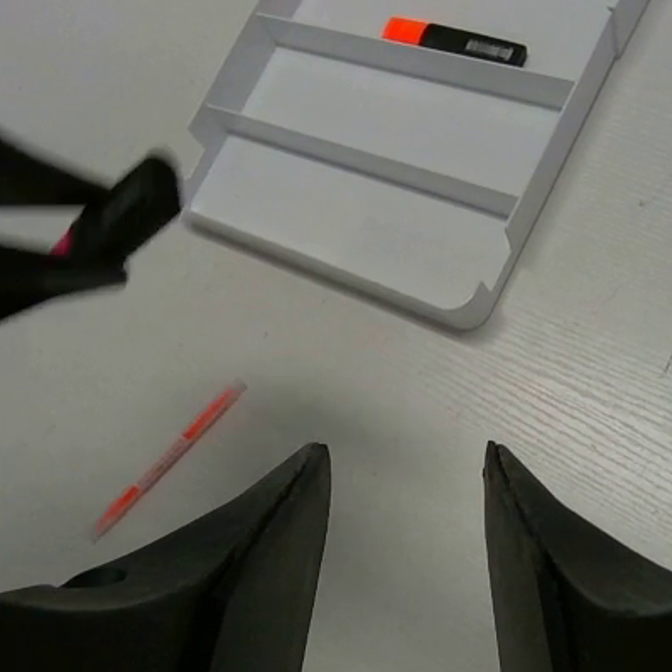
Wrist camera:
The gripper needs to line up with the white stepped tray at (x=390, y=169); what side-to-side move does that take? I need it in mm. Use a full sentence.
The side offset from the fingertips to the white stepped tray at (x=390, y=169) works out to 25 mm left.

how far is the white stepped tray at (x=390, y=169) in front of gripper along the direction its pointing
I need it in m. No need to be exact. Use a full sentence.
Counting only the direction the gripper points, the white stepped tray at (x=390, y=169) is ahead of the jaw tips by 0.31 m.

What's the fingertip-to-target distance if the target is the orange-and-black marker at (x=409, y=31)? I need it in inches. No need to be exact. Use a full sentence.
The distance separating the orange-and-black marker at (x=409, y=31) from the fingertips is 16 in.

